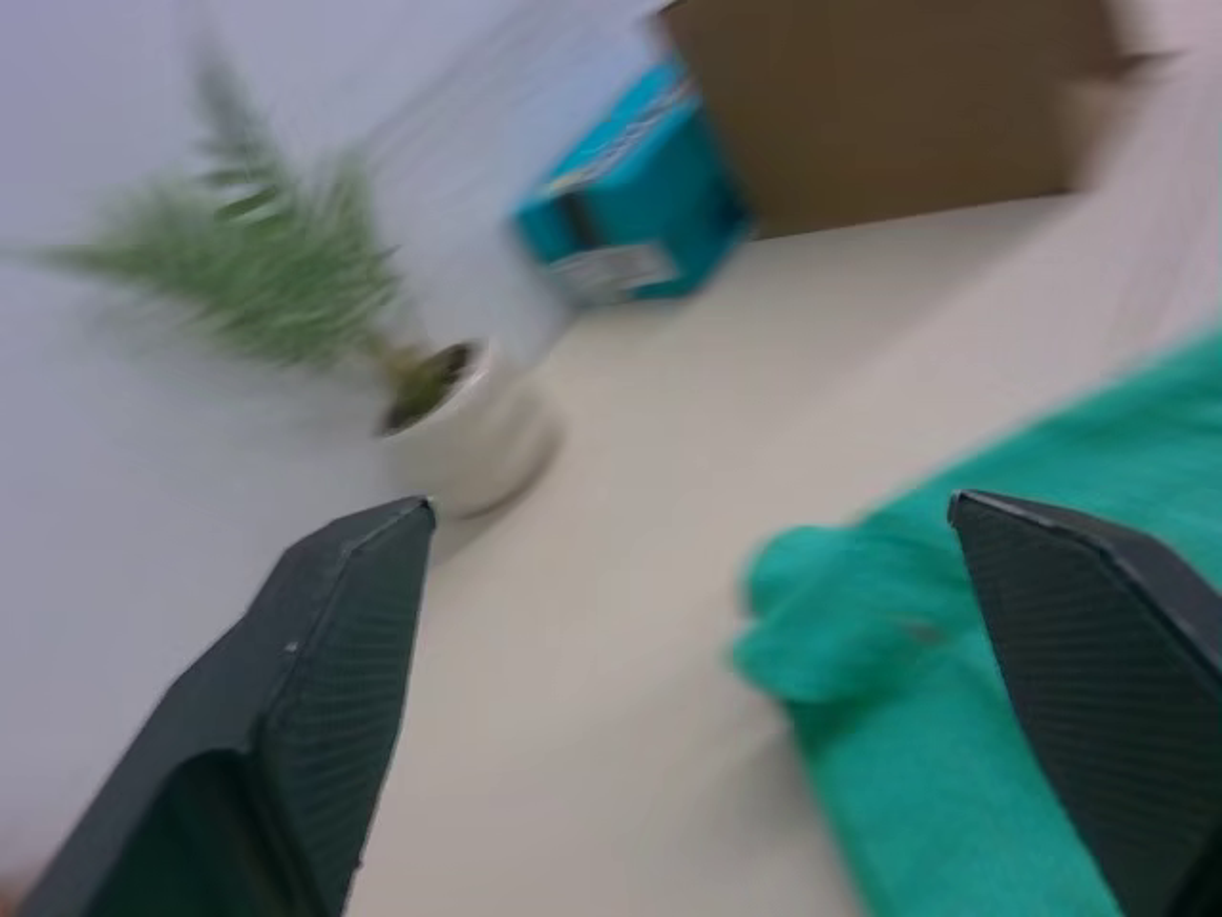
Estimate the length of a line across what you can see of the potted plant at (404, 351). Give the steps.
Physical span ≈ 28.8 cm
Endpoints: (158, 179), (551, 454)
Apparent span = √((551 − 158)² + (454 − 179)²) = 480 px
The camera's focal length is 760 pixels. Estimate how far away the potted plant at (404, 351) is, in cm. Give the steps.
Distance from the camera = focal length × physical span ÷ apparent span = 760 × 28.8 ÷ 480 = 45.6 cm
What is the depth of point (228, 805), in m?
0.06
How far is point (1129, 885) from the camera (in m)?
0.07
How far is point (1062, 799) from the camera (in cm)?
7.9
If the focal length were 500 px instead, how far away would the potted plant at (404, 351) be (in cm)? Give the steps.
Distance from the camera = focal length × physical span ÷ apparent span = 500 × 28.8 ÷ 480 = 30.0 cm
